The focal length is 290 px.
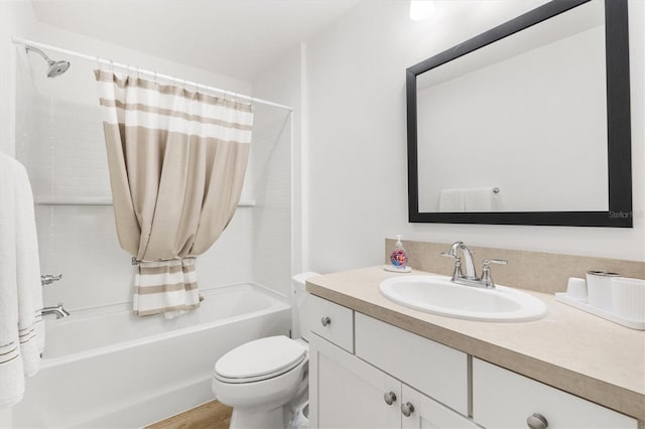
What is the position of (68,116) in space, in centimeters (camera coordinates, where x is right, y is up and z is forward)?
(-183, 71, 208)

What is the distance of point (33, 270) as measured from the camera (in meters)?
0.92

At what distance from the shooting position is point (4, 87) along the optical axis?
1.31 meters

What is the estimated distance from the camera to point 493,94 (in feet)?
3.75

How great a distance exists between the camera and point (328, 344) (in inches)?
42.9

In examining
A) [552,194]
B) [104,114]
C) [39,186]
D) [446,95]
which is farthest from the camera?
[39,186]

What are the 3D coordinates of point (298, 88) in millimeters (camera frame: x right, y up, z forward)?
(-180, 962, 2199)

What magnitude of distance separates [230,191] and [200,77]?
49.8 inches

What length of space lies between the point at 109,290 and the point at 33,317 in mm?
1514

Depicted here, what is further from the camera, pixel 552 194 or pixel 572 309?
pixel 552 194

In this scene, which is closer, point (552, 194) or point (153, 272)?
point (552, 194)

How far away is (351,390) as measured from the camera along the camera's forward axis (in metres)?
0.99

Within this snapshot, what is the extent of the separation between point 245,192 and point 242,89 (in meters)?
1.01

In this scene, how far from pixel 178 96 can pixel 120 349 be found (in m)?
1.51

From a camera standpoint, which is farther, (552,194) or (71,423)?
(71,423)

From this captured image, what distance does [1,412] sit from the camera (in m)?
1.17

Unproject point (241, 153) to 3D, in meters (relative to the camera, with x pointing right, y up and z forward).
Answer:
(-0.59, 0.44, 2.10)

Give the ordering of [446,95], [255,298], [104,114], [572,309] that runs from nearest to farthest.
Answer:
[572,309], [446,95], [104,114], [255,298]

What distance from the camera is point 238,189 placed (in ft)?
6.87

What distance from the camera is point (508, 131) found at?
3.60 ft

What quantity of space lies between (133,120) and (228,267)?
1.48 metres

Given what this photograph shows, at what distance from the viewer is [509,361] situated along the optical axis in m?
0.59

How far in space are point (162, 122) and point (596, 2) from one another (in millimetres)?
2080
